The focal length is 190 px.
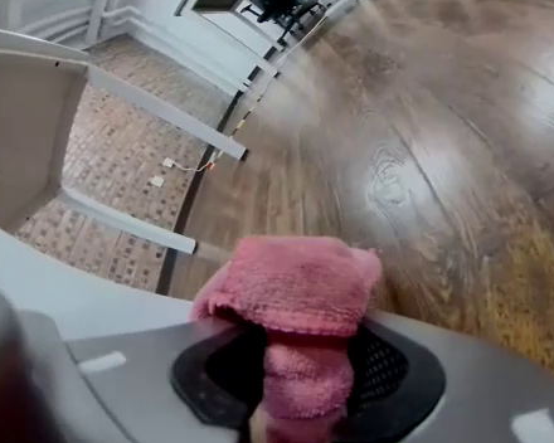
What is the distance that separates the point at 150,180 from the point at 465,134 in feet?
6.723

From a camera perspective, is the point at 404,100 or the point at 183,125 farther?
the point at 183,125

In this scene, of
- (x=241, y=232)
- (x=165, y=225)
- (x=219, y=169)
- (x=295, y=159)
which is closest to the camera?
(x=295, y=159)

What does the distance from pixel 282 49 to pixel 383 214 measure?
2.386 metres

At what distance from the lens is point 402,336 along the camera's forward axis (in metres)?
0.058

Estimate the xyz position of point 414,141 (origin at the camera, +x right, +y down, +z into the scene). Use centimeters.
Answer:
(14.6, -8.7, 16.1)

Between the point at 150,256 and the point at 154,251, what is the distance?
0.051 m

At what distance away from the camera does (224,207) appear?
70.3 centimetres

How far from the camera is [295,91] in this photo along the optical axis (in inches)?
22.94

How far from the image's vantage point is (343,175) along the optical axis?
24.0cm

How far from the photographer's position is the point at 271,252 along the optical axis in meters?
0.089

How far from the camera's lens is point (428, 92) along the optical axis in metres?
0.158

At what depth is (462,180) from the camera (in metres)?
0.111

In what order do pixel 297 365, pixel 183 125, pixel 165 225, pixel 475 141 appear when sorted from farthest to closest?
pixel 165 225 → pixel 183 125 → pixel 475 141 → pixel 297 365

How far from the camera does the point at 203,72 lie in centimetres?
255.9

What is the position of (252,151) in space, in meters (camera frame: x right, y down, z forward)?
(-0.095, -0.257, 0.686)

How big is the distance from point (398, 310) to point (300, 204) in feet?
0.684

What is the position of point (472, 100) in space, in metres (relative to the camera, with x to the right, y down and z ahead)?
(0.194, -0.125, 0.109)

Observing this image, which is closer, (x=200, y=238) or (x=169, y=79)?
(x=200, y=238)

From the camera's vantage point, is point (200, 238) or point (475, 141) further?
point (200, 238)

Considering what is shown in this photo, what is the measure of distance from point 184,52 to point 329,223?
345.7 centimetres

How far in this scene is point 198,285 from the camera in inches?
26.10

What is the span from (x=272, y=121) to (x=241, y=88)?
2.720 meters
